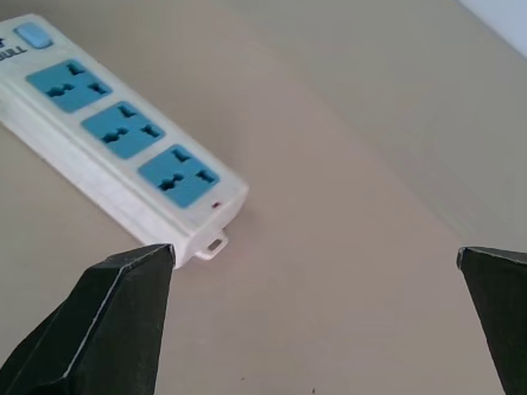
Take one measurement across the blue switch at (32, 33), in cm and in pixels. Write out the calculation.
Physical span ≈ 1.9 cm
Edges: (22, 24), (47, 46)
Span in the image = √((47 - 22)² + (46 - 24)²) = 33 px
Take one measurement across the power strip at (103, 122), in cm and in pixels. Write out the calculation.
Physical span ≈ 5.9 cm
Edges: (61, 173), (131, 89)
Span in the image = √((131 - 61)² + (173 - 89)²) = 109 px
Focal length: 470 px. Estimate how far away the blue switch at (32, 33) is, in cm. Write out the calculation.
Depth = focal length · physical span / span in the image = 470 · 1.9 / 33 = 27.1 cm
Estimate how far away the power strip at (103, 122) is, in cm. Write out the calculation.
Depth = focal length · physical span / span in the image = 470 · 5.9 / 109 = 25.4 cm
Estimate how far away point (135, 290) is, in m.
0.079
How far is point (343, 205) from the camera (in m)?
0.330
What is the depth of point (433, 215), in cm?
35.7
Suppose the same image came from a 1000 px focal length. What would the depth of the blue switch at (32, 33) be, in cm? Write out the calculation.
Depth = focal length · physical span / span in the image = 1000 · 1.9 / 33 = 57.6 cm
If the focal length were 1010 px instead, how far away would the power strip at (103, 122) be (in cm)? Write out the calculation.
Depth = focal length · physical span / span in the image = 1010 · 5.9 / 109 = 54.7 cm
